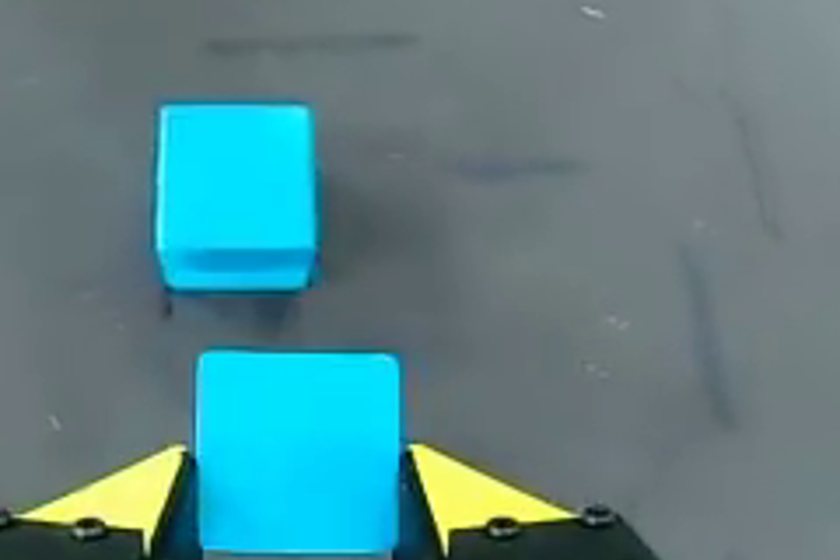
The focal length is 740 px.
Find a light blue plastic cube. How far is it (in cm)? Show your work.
Pixel: (295, 432)
Edges: (194, 453), (400, 453)
Size in the image = 400 − 194 = 206 px
Real size ≈ 2.9 cm
Depth = focal length × real size ÷ size in the image = 740 × 2.9 ÷ 206 = 10.4 cm
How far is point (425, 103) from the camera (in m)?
0.184
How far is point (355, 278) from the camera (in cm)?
16.6
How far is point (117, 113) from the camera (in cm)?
17.5
